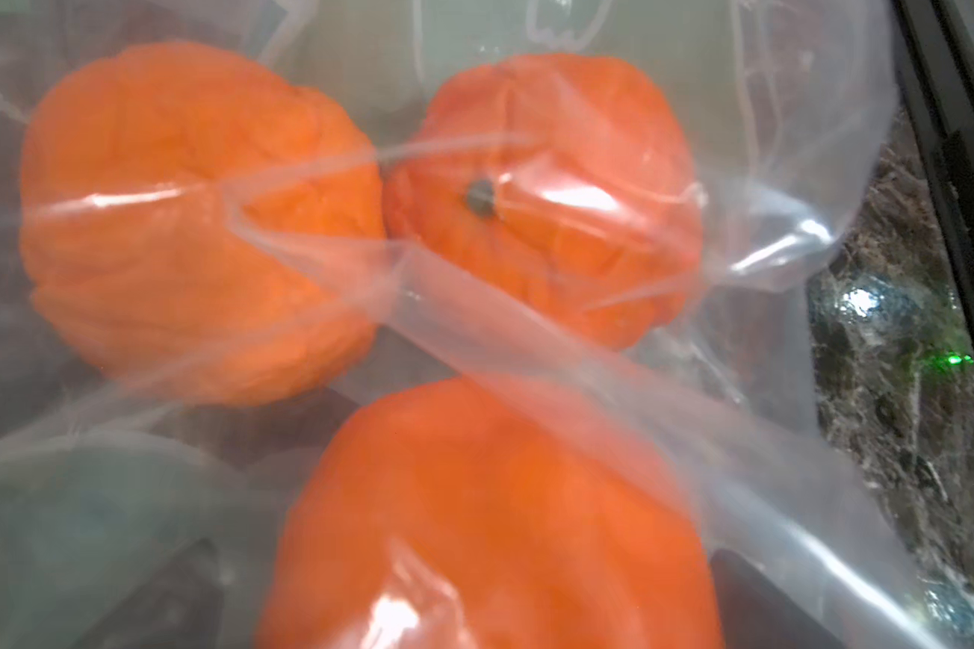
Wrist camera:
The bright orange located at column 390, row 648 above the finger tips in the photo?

No.

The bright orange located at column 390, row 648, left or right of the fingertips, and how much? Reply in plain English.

0.9 centimetres left, more or less.

